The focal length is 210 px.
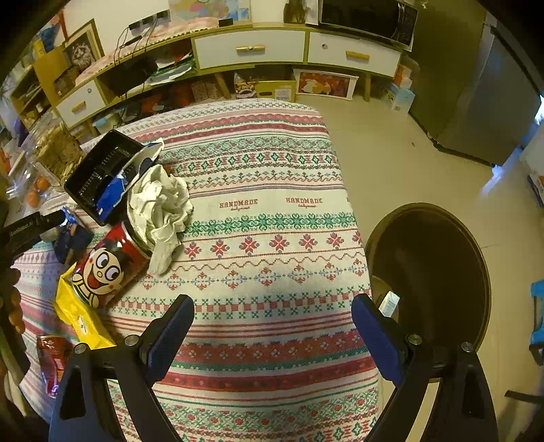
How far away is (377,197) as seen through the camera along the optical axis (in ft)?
1.96

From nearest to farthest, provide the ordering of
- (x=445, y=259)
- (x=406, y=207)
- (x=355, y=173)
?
(x=406, y=207)
(x=445, y=259)
(x=355, y=173)

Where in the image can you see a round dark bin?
(476, 272)

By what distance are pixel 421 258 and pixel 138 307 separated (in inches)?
17.89

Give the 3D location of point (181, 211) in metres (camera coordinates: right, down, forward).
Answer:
(-0.095, -0.028, 0.200)

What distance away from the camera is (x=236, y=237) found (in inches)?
7.70

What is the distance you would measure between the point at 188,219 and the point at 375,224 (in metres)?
0.52

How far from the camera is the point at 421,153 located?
0.72 meters

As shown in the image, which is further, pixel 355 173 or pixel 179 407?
pixel 355 173

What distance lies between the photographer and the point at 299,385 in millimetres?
140

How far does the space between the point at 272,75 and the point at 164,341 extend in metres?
1.07

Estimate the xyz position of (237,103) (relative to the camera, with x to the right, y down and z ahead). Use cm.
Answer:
(-6.0, -23.2, 30.1)

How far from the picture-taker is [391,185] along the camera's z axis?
622 millimetres

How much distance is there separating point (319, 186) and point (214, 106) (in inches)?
9.43

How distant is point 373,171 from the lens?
646 mm

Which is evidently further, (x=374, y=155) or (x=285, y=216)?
(x=374, y=155)

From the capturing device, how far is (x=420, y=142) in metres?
0.75

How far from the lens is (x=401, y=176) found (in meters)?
0.64
